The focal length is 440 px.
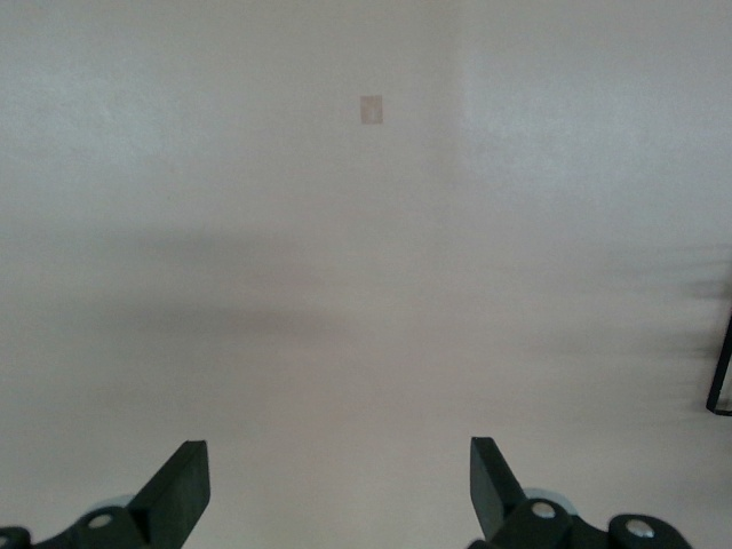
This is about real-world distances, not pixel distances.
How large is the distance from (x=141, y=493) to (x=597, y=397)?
0.569 meters

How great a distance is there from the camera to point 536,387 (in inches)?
21.84

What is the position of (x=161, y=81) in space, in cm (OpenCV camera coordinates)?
(-22.8, -21.7, 48.2)

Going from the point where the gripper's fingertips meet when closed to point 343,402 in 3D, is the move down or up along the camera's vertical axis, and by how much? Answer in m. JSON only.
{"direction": "down", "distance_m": 0.093}

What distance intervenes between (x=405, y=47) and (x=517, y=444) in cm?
49.7

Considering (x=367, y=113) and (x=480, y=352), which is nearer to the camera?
(x=367, y=113)

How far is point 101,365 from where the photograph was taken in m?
0.557

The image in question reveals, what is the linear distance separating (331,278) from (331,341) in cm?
7.9

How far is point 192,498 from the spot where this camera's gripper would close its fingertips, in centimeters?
5.3

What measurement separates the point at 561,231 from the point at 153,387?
0.536m

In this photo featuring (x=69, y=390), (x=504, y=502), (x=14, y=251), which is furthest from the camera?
(x=69, y=390)

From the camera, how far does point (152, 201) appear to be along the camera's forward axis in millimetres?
511

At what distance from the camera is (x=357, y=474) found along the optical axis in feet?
1.920

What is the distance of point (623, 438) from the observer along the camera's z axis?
1.865 ft

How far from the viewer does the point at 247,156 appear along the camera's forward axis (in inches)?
19.61

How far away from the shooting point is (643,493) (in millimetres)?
586

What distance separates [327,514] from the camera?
0.600 metres

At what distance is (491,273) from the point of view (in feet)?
1.718

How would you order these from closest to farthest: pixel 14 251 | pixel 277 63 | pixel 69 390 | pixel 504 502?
pixel 504 502 → pixel 277 63 → pixel 14 251 → pixel 69 390

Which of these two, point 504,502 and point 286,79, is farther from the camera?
point 286,79

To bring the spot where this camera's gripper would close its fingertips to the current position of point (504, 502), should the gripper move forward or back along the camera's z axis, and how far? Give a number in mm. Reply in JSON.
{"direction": "back", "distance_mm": 51}

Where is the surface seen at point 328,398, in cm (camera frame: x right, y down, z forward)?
(-5.2, 15.1, 56.2)

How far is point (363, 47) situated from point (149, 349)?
43.7 cm

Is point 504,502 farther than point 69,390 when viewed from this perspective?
No

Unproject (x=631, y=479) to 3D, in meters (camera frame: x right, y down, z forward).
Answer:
(0.348, 0.265, 0.582)

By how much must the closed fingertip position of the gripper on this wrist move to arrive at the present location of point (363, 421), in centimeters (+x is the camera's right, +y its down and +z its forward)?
(0.2, 12.0, 40.4)

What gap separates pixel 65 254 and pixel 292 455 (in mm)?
375
